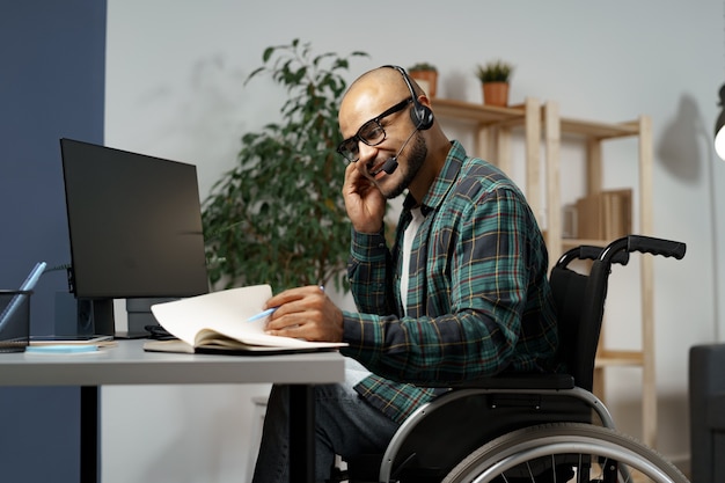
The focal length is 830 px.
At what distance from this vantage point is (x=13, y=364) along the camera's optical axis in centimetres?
100

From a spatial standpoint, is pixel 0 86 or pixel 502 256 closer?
pixel 502 256

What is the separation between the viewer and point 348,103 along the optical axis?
5.72 ft

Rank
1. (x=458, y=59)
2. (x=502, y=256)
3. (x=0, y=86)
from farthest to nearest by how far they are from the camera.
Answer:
(x=458, y=59)
(x=0, y=86)
(x=502, y=256)

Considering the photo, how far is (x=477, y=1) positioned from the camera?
4031 millimetres

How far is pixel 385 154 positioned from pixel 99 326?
683 millimetres

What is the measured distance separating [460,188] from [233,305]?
23.2 inches

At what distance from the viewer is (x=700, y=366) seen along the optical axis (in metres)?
3.71

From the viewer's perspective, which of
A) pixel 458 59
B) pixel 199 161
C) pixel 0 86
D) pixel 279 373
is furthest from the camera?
pixel 458 59

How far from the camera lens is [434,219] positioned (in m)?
1.65

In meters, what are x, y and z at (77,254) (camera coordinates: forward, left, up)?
(1.54, 0.53, -0.02)

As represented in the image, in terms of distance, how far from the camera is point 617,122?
14.5 feet

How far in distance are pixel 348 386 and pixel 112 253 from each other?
1.77 ft

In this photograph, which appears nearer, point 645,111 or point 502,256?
point 502,256

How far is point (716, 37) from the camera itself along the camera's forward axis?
15.6 feet

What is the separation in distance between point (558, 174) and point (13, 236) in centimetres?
239

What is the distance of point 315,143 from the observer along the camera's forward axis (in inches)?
122

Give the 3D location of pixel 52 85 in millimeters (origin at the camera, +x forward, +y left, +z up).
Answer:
(2877, 1068, 539)

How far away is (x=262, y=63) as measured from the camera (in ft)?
11.2

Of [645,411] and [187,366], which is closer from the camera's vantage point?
[187,366]

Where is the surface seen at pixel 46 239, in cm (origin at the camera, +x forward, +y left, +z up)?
(277, 105, 1)

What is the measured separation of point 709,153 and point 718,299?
0.82 metres

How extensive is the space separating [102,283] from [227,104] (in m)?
1.87
